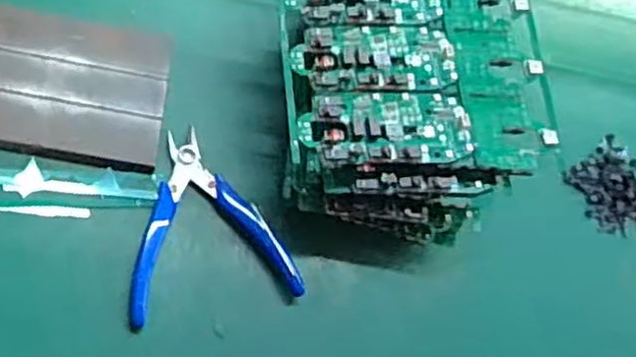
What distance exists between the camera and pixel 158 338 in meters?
0.415

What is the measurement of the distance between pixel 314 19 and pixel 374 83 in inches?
2.19

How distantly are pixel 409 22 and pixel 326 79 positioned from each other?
0.075m

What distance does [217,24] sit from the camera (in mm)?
514

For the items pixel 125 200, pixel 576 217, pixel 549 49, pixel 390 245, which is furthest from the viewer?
pixel 549 49

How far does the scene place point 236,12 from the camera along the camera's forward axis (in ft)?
1.704

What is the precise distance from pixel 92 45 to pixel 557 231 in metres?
0.357

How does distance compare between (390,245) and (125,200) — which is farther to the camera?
(390,245)

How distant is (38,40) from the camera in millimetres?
451

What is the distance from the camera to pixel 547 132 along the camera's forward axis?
451 millimetres

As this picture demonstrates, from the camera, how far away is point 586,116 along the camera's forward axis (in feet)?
1.951

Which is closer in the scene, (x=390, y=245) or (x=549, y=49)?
(x=390, y=245)

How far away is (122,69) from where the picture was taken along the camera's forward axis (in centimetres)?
46.3

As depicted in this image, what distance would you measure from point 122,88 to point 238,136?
8.5cm

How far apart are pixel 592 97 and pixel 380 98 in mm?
240

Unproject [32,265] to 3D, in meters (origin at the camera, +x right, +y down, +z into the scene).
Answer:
(-0.169, 0.052, 0.405)

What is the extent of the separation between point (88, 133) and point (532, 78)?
0.277 m

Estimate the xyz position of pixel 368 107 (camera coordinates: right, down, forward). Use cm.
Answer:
(2.7, -4.1, 42.9)

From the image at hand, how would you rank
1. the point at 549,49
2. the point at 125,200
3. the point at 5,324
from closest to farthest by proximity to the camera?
the point at 5,324, the point at 125,200, the point at 549,49

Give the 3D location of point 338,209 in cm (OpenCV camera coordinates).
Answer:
(0.9, 1.9, 44.4)

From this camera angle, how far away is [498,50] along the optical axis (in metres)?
0.477

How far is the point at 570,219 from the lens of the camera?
55.8 cm

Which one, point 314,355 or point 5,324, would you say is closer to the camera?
point 5,324
